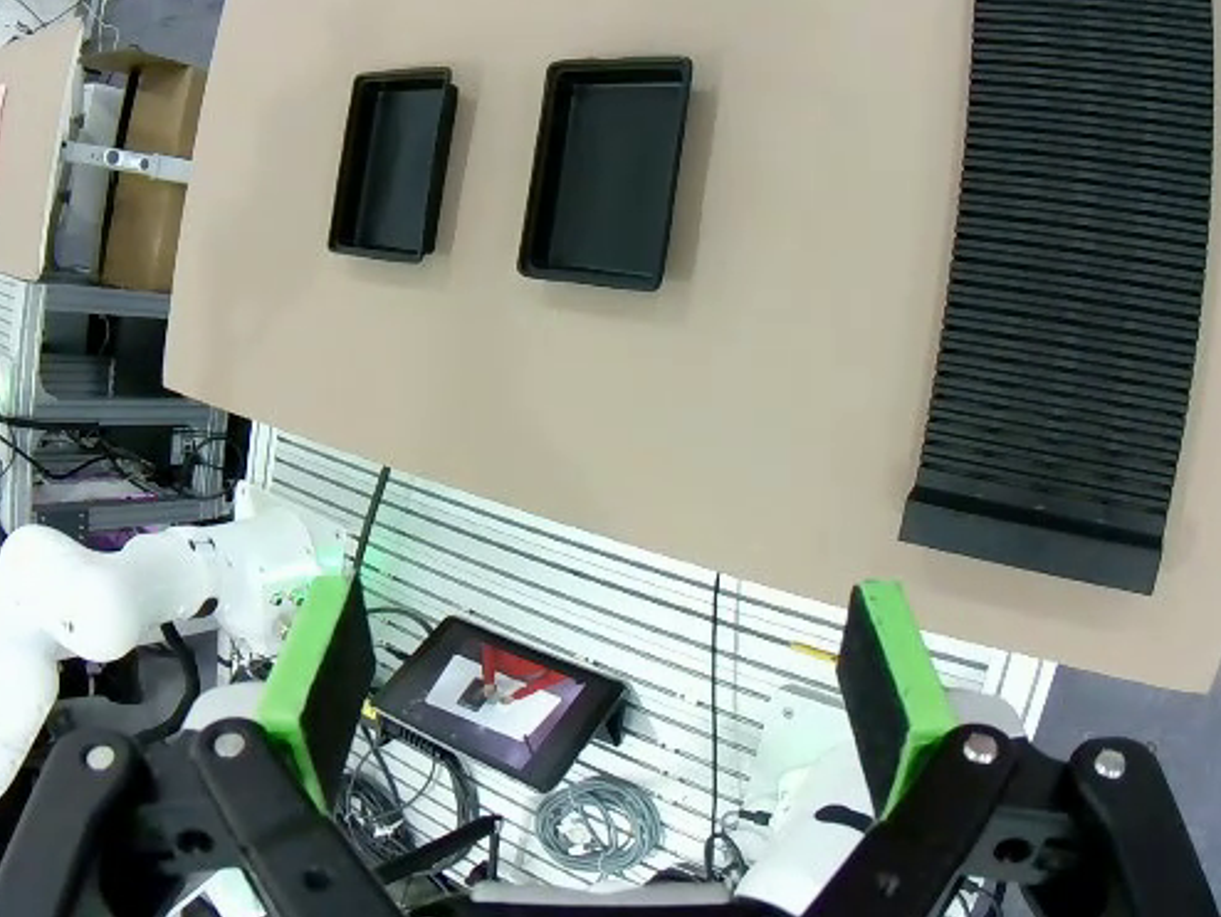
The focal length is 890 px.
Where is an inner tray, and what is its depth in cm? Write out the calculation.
Position in the image: (606, 161)
Opposite edges: (589, 283), (622, 60)
Size in pixels = √((622 − 589)² + (283 − 60)²) = 225 px
Physical size ≈ 19.0 cm
Depth = focal length × physical size ÷ size in pixels = 890 × 19.0 ÷ 225 = 75.2 cm
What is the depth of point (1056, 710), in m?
1.272
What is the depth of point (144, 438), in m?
2.339
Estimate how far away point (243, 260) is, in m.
1.012
